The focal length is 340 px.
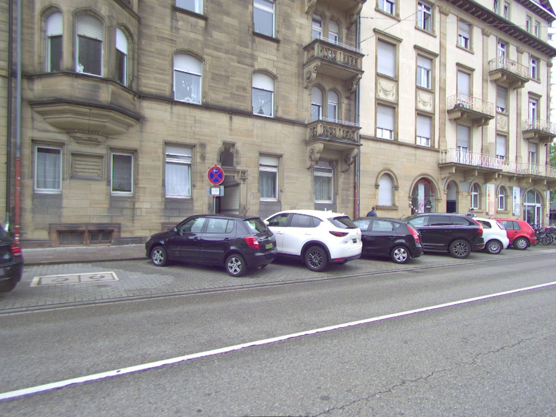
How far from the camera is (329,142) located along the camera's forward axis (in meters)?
16.8

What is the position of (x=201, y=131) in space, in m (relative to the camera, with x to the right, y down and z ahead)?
(-3.20, -3.04, 14.18)

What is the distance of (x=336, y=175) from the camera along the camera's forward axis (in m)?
18.0

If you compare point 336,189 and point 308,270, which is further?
point 336,189

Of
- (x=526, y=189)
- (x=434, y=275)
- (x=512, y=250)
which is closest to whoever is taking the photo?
(x=434, y=275)

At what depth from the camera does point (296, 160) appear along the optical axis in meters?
16.7

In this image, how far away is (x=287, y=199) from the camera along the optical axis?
1642cm

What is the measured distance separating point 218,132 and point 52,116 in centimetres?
595

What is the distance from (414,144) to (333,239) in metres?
14.4

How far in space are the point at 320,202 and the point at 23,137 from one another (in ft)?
40.6

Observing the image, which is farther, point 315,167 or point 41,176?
point 315,167

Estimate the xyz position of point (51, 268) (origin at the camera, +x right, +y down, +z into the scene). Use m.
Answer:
(-5.58, 1.42, 8.40)

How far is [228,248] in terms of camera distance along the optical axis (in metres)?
8.94

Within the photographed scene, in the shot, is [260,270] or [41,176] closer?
[260,270]

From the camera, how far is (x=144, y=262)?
9664 mm

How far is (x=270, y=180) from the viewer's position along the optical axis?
55.2 feet

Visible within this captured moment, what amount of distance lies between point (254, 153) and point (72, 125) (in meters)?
7.06

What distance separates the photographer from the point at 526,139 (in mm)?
29268

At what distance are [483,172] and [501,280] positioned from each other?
19822 millimetres

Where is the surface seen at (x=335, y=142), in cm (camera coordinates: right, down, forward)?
(282, -308, 1680)

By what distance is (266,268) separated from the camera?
941cm

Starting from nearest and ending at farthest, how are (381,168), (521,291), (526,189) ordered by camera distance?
(521,291)
(381,168)
(526,189)

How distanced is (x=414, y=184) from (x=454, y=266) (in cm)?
1464
